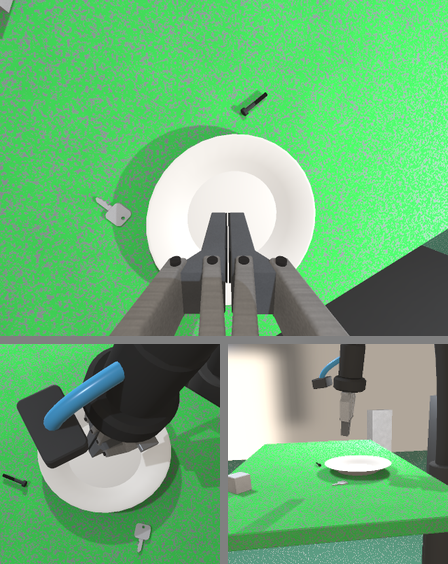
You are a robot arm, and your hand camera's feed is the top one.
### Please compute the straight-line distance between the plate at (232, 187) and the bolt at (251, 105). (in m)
around 0.099 metres

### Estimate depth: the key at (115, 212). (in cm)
around 21.5 centimetres

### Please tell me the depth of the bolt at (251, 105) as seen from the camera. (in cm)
around 23.2 centimetres

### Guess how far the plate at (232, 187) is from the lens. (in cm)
around 23.8 centimetres

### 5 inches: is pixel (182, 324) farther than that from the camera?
yes

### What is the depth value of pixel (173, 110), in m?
around 0.222 metres

